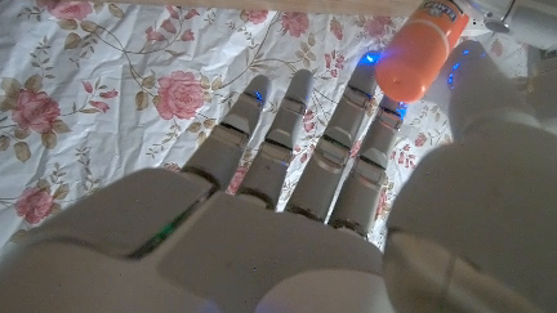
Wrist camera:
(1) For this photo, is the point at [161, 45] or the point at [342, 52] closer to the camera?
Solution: The point at [161, 45]
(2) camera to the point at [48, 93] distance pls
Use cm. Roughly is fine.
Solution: Roughly 48cm
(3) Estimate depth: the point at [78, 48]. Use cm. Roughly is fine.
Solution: Roughly 49cm
